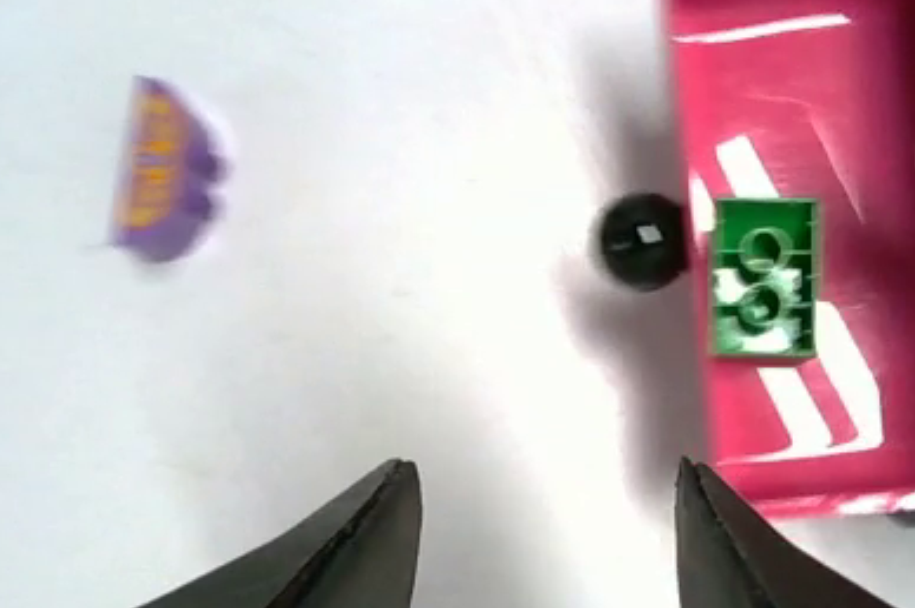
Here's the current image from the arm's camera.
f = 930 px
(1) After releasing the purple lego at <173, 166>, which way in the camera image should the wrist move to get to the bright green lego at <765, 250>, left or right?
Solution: right
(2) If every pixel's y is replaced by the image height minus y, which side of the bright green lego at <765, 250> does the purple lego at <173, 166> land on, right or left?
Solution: left
